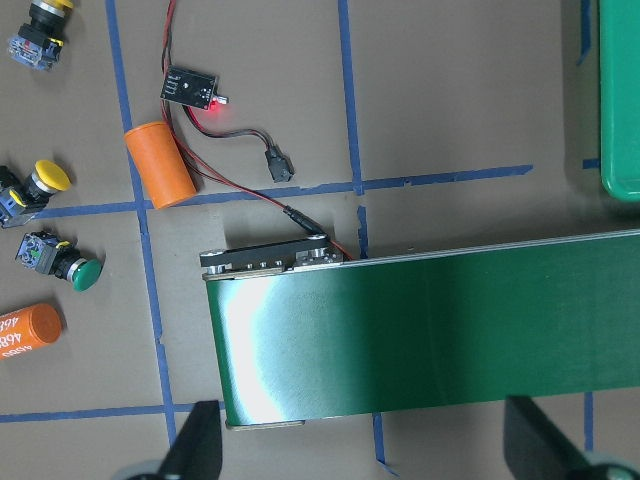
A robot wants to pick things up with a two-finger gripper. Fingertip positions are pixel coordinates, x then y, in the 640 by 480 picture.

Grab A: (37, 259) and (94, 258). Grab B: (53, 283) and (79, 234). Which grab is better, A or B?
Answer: B

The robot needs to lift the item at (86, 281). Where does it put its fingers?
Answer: [[56, 281], [74, 233]]

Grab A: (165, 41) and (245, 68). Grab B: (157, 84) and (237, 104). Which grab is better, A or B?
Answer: B

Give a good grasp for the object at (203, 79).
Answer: [[191, 118], [204, 64]]

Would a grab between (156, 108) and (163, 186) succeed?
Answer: No

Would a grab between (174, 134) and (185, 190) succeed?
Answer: No

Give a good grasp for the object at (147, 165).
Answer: [[136, 177], [193, 154]]

